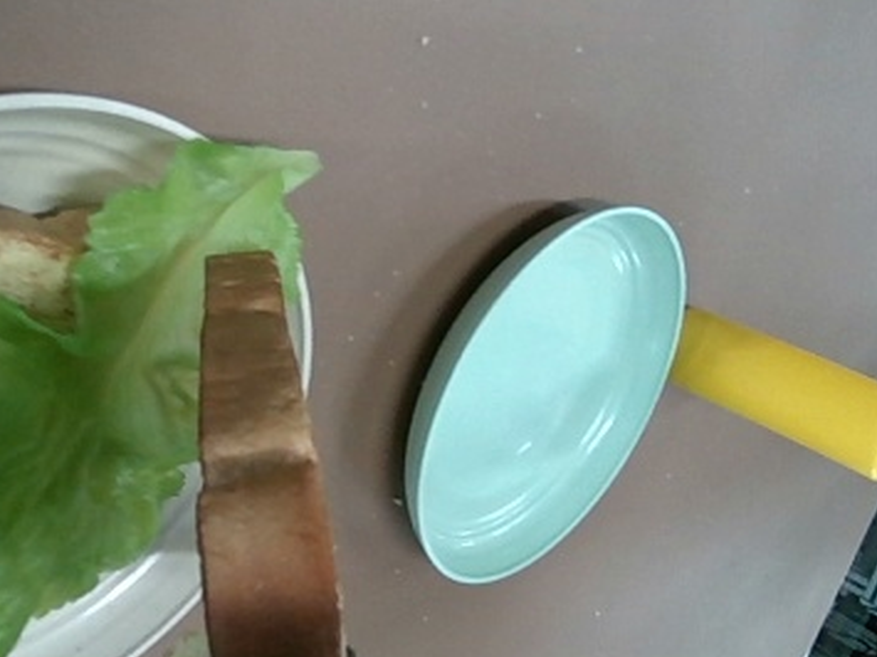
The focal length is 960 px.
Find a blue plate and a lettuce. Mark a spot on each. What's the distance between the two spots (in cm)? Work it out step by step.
Blue plate: pixel (549, 366), depth ≈ 49.4 cm
Lettuce: pixel (67, 438), depth ≈ 24.4 cm
Difference across the image ≈ 17.7 cm
Depth difference = 49.4 − 24.4 = 25.0 cm
Straight-line distance = √(difference across the image² + depth difference²) = √(17.7² + 25.0²) = 30.6 cm
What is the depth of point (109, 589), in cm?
33.0
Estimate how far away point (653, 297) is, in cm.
51.1
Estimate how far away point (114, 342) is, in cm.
24.3
